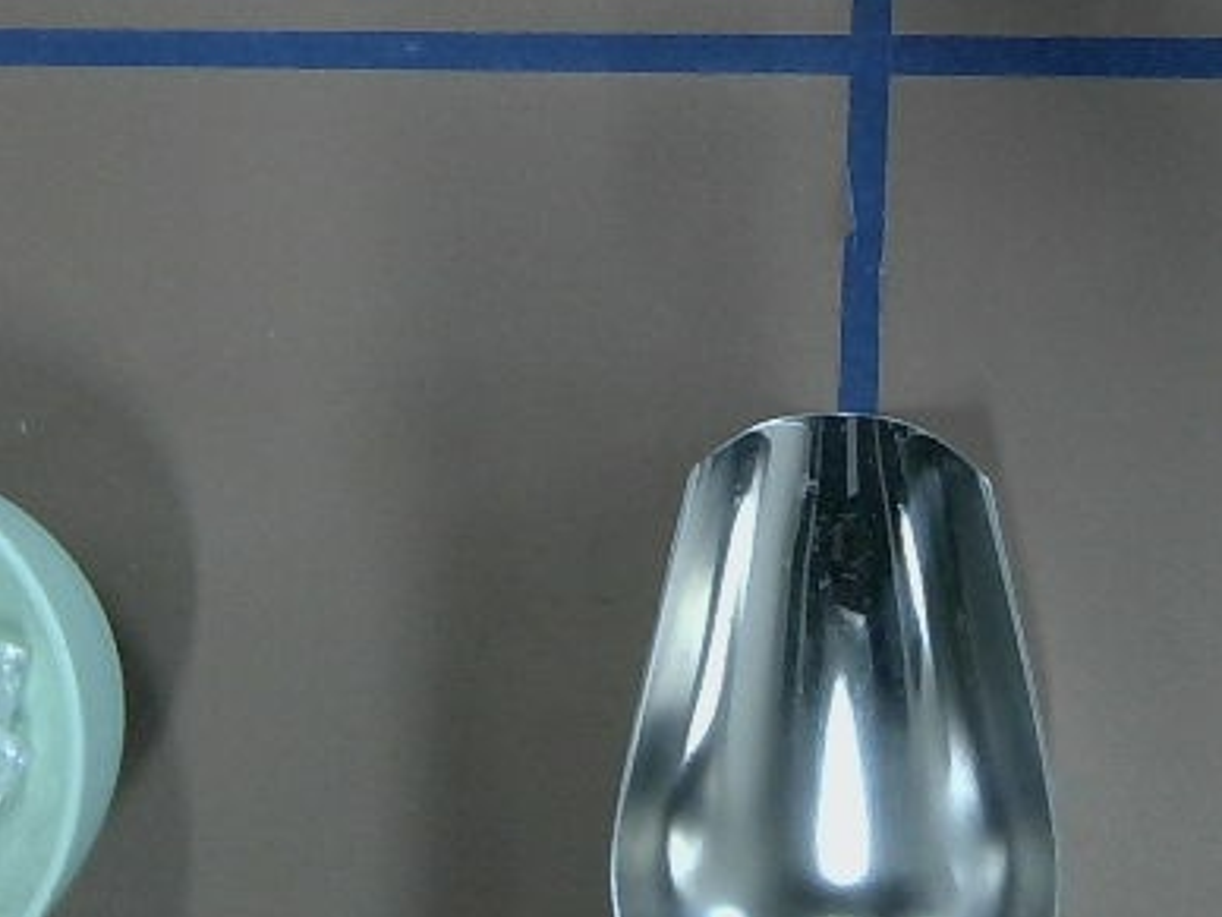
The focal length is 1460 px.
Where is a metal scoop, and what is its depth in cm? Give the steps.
Position in the image: (833, 836)
Edges: (637, 729), (1037, 729)
Apparent size = 1037 - 637 = 400 px
True size ≈ 9.3 cm
Distance from the camera = focal length × true size / apparent size = 1460 × 9.3 / 400 = 33.9 cm
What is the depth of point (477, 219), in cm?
37.6
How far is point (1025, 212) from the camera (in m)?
0.360
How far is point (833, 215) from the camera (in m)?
0.366
